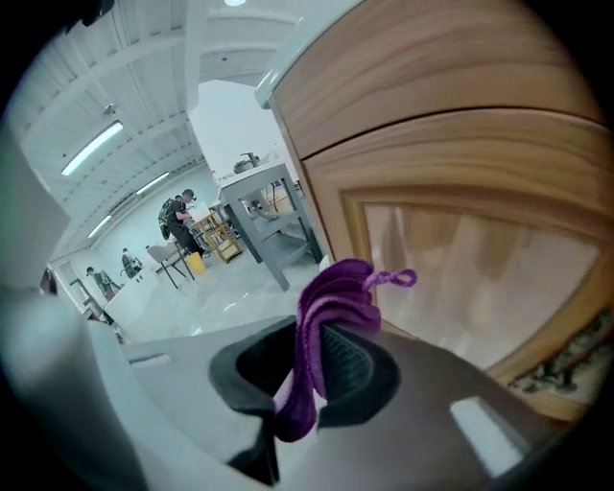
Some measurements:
- What distance is there between the purple cloth at [331, 296] and the point at [296, 346]? [centimetres]
- 4.6 cm.
- What distance is there between the point at [267, 309] and the point at [185, 327]? [centimetres]
- 98.1 cm.
- What distance is there between the point at [245, 150] and the point at [398, 295]? [centimetres]
- 350.5 cm.
- What distance is there between the point at [305, 171] and the point at [308, 256]? [centimetres]
- 111.8 cm.
- Camera distance of the purple cloth at [331, 296]? [centimetres]
- 10.1 cm.
- Checking: how far is the point at [308, 256] from my camera right now? [centimetres]
- 124.9 cm.
